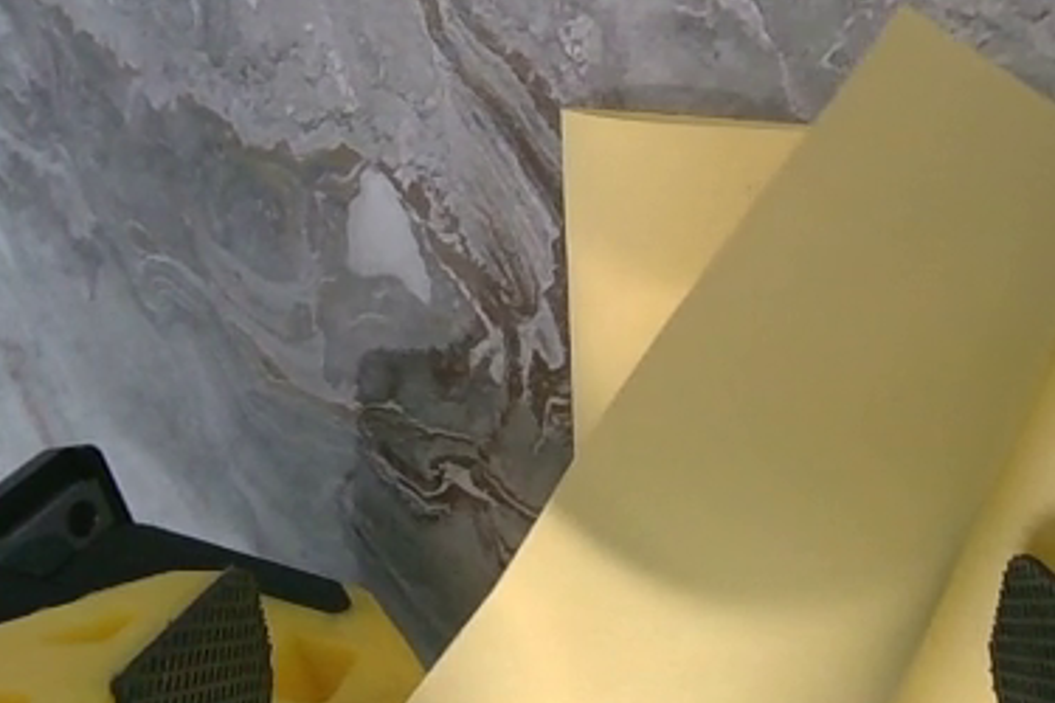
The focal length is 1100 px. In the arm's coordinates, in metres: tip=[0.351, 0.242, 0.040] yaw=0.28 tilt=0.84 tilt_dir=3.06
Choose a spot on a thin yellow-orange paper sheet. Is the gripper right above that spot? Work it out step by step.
Thin yellow-orange paper sheet: pixel (662, 698)
Going straight down, the gripper lands at: (671, 595)
Gap right in the picture: about -0.001 m
Gap up in the picture: about -0.012 m
Picture right, in the arm's axes = (cos(yaw), sin(yaw)) = (cos(0.28), sin(0.28)) = (0.961, 0.276)
Picture up, in the arm's axes = (-sin(yaw), cos(yaw)) = (-0.276, 0.961)
Move = gap right * picture right + gap up * picture up = -0.001 * (0.961, 0.276) + (-0.012) * (-0.276, 0.961) = (0.002, -0.012) m
Goal = tip + move = (0.351, 0.242) + (0.002, -0.012) = (0.353, 0.230) m
Distance to move = sqrt(0.002^2 + (-0.012)^2) = 0.012 m
Lined up (within 0.02 m)? 0.012 < 0.02, so yes
